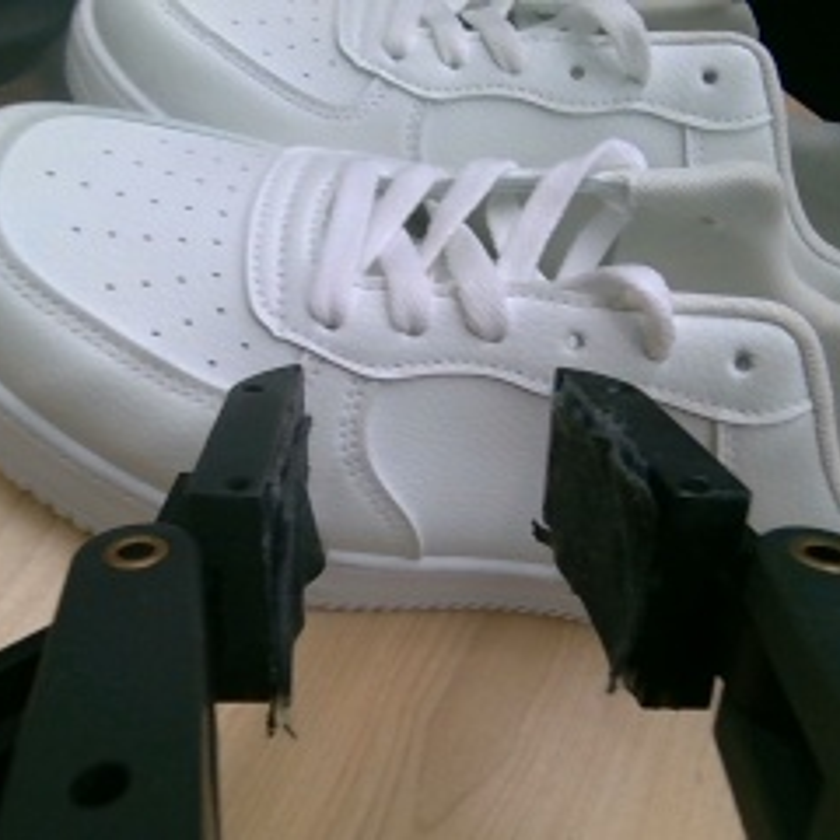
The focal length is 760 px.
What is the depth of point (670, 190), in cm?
15.8
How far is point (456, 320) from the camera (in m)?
0.151
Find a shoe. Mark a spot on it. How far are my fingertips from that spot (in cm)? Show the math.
Where the fingertips would meet: at (418, 470), depth ~ 11.4 cm
Shoe: at (148, 257), depth ~ 15.5 cm
Ahead = object depth - fingertip depth = 15.5 - 11.4 = 4.1 cm
Right of the fingertips ~ -5.1 cm
Down from the fingertips ~ -4.1 cm
Straight-line distance = sqrt(ahead**2 + right**2 + down**2) = sqrt(4.1**2 + (-5.1)**2 + (-4.1)**2) = 7.7 cm
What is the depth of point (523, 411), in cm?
15.4
